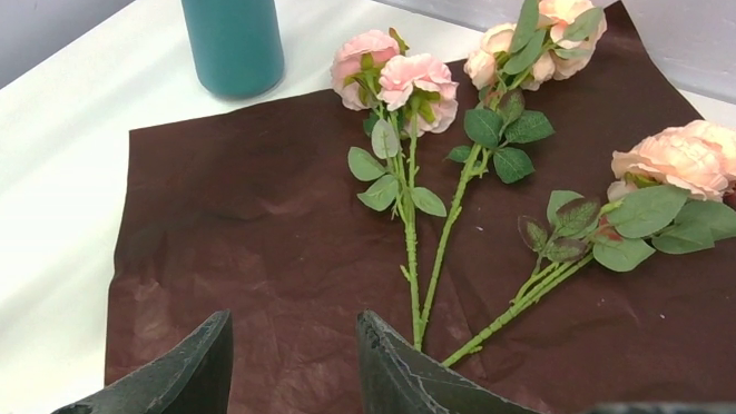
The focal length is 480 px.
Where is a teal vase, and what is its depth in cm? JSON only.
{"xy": [232, 41], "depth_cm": 46.2}
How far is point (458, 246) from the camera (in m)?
0.388
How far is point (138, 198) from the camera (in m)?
0.468
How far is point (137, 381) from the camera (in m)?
0.091
